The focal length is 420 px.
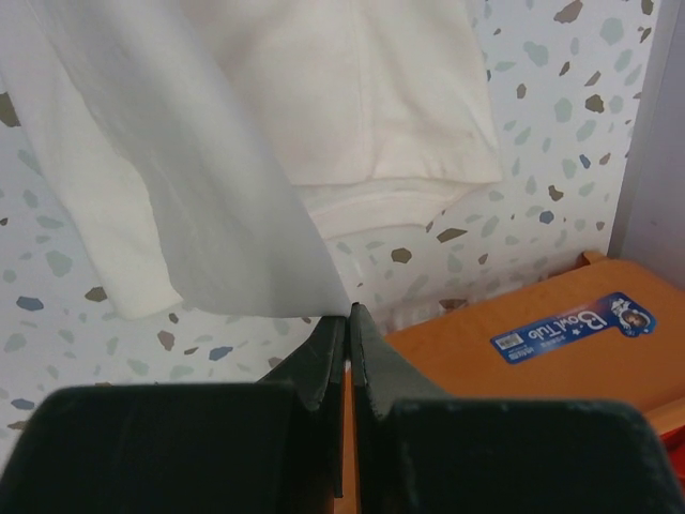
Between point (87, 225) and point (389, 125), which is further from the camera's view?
point (389, 125)

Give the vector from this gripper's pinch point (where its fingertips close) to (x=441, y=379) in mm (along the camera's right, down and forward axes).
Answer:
(65, 64, 146)

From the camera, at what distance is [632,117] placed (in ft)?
1.10

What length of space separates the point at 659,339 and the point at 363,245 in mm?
223

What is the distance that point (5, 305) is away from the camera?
0.29 metres

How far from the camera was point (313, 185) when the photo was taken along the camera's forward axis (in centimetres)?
29.8

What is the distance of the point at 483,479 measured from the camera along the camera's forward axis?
0.098 feet

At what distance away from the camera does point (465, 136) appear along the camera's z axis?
0.29 meters

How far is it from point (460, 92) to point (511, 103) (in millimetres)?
46

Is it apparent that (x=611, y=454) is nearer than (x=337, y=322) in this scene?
Yes

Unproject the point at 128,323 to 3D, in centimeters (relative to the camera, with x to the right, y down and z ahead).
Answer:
(-16.9, 4.6, 31.9)

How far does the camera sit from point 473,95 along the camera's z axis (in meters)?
0.29

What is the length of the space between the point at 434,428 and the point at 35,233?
1.041 ft

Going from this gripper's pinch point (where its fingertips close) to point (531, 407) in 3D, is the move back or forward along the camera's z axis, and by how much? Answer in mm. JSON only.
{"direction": "back", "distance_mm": 116}

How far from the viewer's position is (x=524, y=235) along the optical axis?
37.2 cm

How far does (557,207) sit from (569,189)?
0.02m

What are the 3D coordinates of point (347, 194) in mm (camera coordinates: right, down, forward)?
(-3, -51, 308)

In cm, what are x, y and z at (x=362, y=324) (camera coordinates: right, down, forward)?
(0.3, 1.8, 12.3)

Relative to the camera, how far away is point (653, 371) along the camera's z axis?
27.4 cm

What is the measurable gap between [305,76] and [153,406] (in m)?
0.26

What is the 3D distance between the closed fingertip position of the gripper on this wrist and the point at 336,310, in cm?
0.6

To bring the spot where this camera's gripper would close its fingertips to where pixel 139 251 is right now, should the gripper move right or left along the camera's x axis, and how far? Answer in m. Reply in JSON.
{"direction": "left", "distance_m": 0.128}

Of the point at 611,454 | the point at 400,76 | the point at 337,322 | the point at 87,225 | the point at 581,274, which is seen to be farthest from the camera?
the point at 581,274

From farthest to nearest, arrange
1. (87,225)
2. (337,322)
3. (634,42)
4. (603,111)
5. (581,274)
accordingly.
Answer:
(581,274), (603,111), (634,42), (87,225), (337,322)

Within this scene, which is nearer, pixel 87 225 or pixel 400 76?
pixel 87 225

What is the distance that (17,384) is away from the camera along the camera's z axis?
32.1 centimetres

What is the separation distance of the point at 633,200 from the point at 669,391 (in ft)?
0.69
